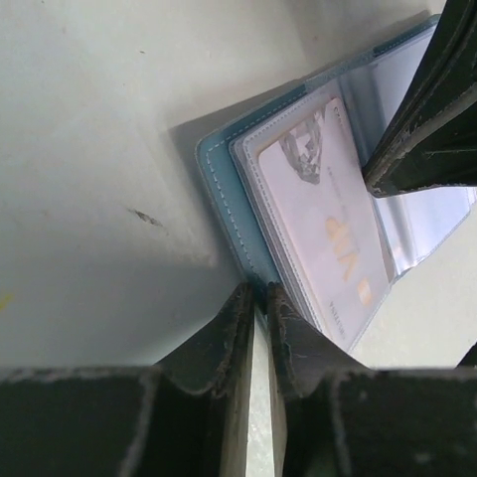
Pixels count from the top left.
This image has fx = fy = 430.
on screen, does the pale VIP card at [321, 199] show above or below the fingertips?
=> In the image, the pale VIP card at [321, 199] is above the fingertips.
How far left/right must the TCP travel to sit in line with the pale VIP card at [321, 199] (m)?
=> Looks like 0.022 metres right.
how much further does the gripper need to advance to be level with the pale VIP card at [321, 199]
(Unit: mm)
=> 28 millimetres or so.
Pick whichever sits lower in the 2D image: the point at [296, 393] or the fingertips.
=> In the 2D image, the point at [296, 393] appears lower than the fingertips.
